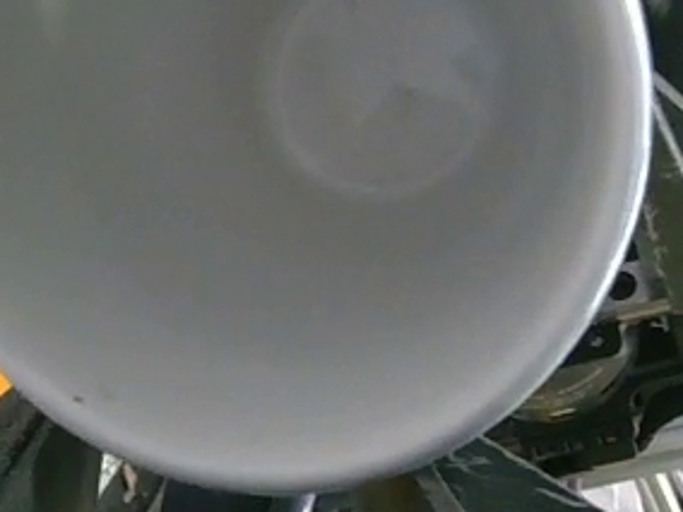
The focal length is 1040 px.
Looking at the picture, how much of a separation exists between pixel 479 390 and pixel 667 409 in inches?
10.31

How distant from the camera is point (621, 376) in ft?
1.006

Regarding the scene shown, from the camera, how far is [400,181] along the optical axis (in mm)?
114

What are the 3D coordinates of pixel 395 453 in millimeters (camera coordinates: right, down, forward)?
(4, 17, 91)

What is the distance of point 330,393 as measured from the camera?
99 millimetres

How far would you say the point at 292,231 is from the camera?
0.371 ft

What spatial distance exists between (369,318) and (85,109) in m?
0.036

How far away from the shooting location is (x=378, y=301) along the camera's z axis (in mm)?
106

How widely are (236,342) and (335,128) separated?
2.7 centimetres

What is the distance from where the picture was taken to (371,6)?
0.110m

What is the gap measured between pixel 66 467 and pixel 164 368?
19 millimetres

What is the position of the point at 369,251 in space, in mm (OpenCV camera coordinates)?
(3, -1, 111)

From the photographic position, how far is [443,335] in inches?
3.86

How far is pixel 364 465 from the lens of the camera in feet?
0.298

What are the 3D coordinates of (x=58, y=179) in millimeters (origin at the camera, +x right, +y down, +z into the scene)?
(-29, -8, 102)

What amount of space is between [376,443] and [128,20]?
0.048 m

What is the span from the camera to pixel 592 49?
8.7 centimetres
